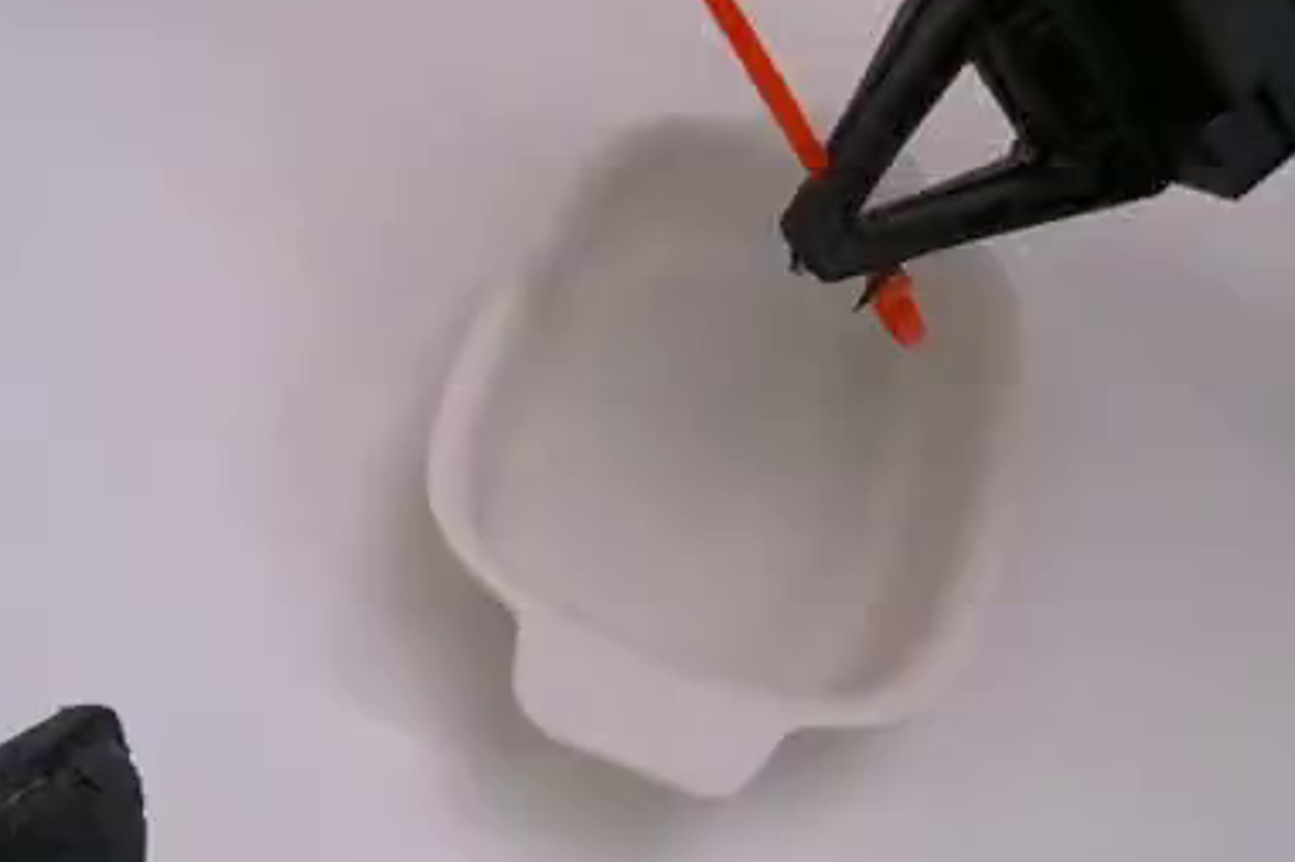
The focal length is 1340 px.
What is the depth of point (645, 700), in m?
0.288
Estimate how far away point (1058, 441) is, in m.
0.440
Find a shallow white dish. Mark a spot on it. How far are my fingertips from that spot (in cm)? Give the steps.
Where the fingertips would meet: pixel (792, 772), depth: about 9.5 cm
Shallow white dish: pixel (707, 482), depth: about 38.1 cm
Ahead = object depth - fingertip depth = 38.1 - 9.5 = 28.6 cm
Right of the fingertips: about -2.3 cm
Down from the fingertips: about 2.1 cm
Total distance = sqrt(ahead^2 + right^2 + down^2) = sqrt(28.6^2 + (-2.3)^2 + 2.1^2) = 28.8 cm
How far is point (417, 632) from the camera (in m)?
0.325
